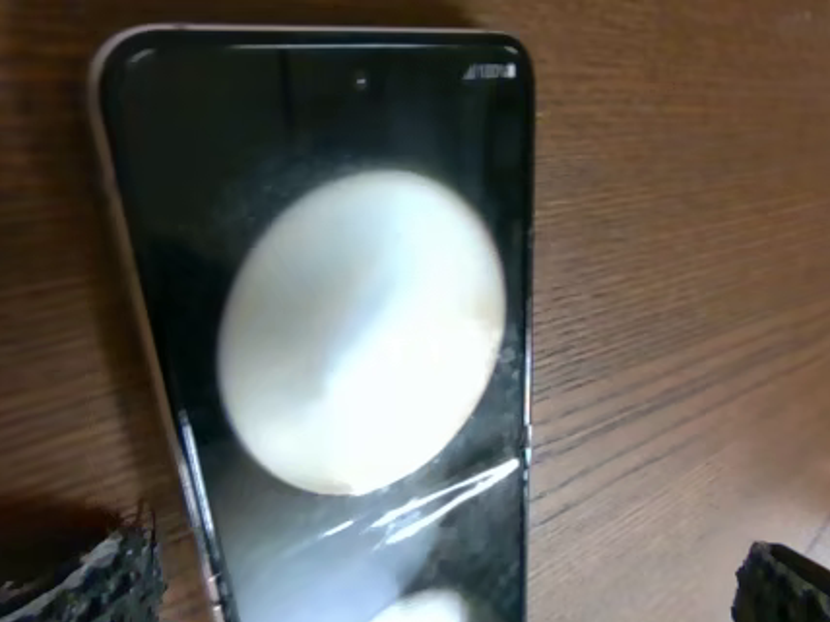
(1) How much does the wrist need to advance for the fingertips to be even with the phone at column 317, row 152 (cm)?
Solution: Looks like 1.9 cm.
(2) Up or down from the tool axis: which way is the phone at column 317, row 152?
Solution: The gripper should go up.
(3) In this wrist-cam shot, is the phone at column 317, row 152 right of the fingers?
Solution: no
